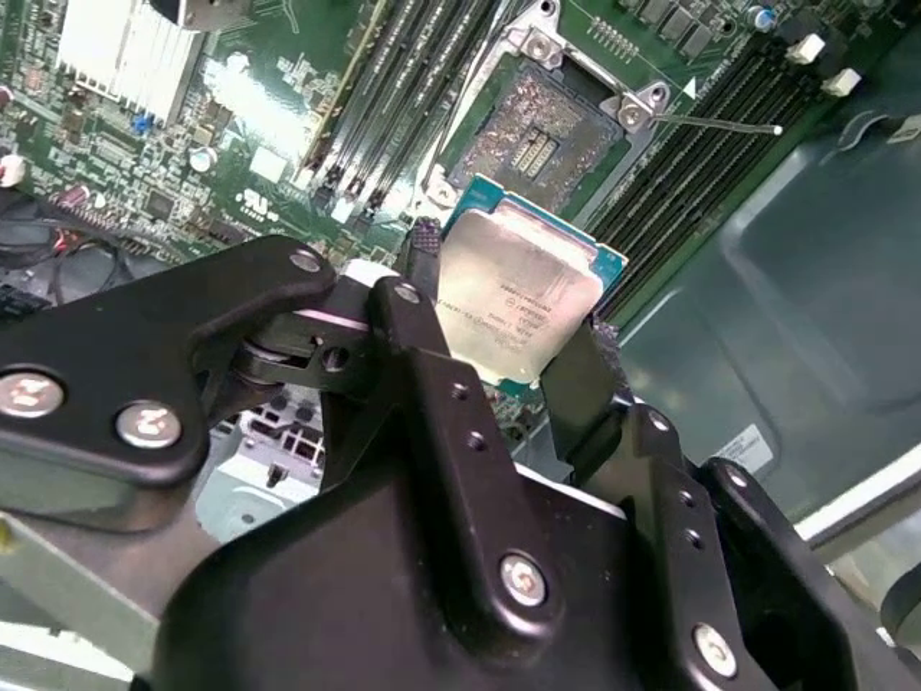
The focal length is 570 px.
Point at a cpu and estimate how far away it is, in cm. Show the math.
Location: (521, 288)
Opposite edges: (441, 251), (575, 329)
Apparent size = √((575 − 441)² + (329 − 251)²) = 155 px
True size ≈ 4.1 cm
Depth = focal length × true size / apparent size = 570 × 4.1 / 155 = 15.1 cm
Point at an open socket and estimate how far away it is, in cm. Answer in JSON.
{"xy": [546, 128], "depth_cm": 23.4}
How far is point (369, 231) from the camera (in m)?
0.27
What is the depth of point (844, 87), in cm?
20.8
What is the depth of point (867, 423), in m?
0.16
